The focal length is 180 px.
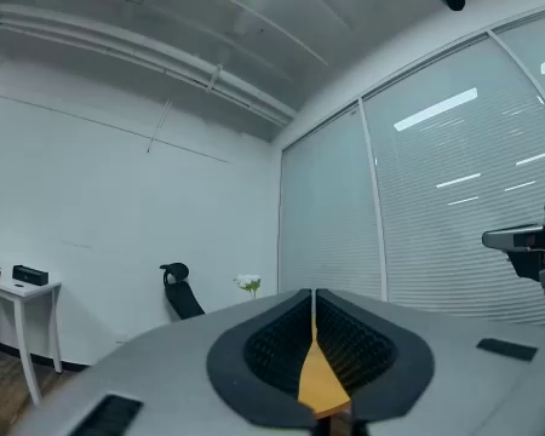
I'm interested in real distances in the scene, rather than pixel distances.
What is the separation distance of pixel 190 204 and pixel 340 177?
4.671ft

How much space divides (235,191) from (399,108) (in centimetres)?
175.5

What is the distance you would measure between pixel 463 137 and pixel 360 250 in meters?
0.92

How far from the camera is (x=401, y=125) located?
0.91 metres

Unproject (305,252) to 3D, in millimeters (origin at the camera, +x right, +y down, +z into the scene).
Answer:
(278, 299, 1538)

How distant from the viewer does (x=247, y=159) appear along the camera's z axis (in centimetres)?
221.7

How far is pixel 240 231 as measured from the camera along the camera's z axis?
199.5 centimetres

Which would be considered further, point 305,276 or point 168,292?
point 305,276

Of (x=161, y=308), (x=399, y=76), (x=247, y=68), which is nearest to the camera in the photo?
(x=399, y=76)

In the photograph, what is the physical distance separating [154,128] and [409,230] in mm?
2393

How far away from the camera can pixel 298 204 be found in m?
1.72

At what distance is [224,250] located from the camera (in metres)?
1.87

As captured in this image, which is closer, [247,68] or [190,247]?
[190,247]

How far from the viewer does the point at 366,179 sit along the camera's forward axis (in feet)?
3.67

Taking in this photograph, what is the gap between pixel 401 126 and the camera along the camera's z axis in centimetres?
91.2

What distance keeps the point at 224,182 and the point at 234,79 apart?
108.7 centimetres

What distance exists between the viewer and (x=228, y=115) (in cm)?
218.7

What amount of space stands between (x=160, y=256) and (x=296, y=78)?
8.808ft

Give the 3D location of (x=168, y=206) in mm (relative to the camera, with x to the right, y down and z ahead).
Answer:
(-981, -97, 1685)

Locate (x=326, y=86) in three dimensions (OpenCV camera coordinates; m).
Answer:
(0.533, -1.442, 1.646)

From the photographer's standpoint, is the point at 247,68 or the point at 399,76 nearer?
the point at 399,76

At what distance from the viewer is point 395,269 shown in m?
0.86

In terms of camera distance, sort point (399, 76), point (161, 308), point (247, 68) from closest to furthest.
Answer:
1. point (399, 76)
2. point (161, 308)
3. point (247, 68)
